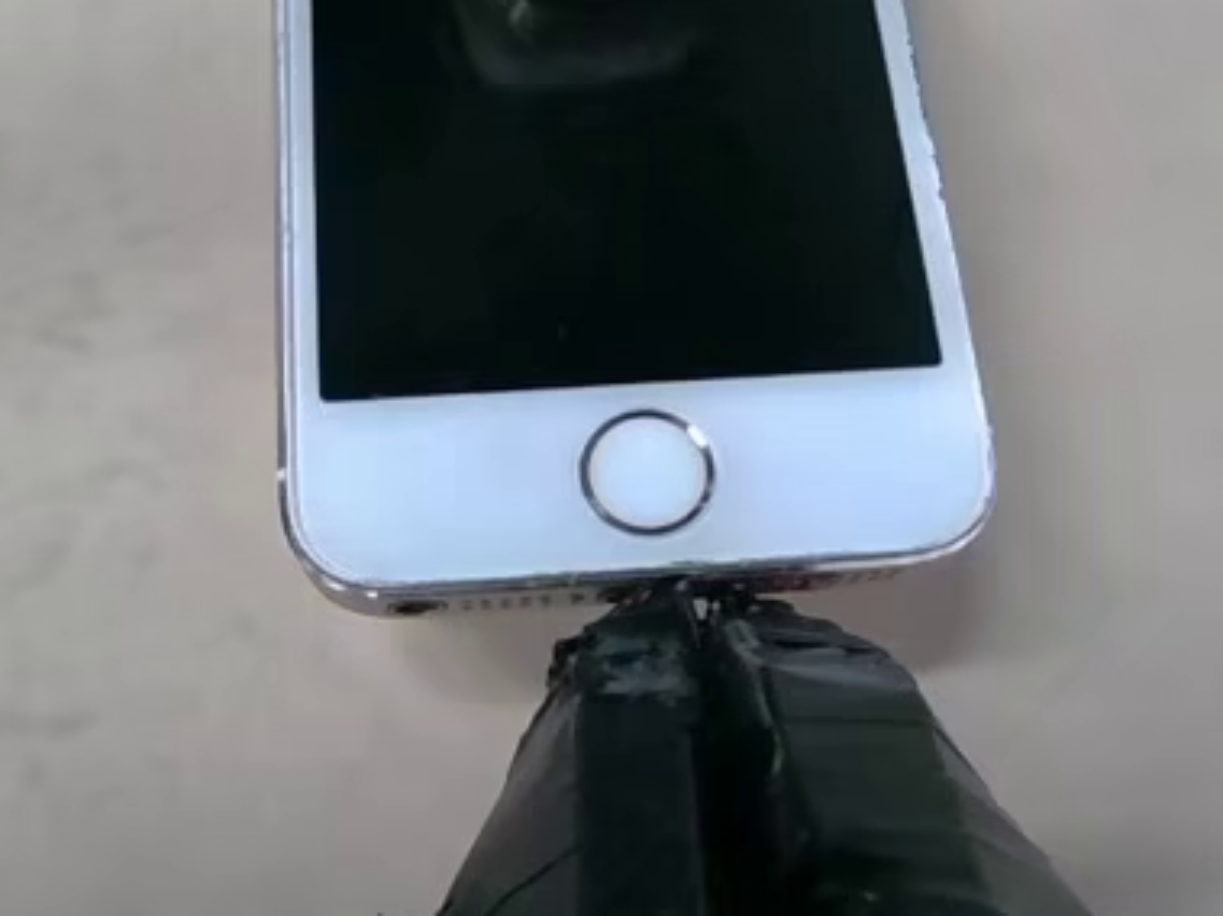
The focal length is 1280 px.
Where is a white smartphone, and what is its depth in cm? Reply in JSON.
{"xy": [624, 298], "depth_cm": 10.6}
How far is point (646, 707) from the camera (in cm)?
7.5
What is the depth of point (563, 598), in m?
0.10
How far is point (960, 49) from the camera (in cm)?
12.3
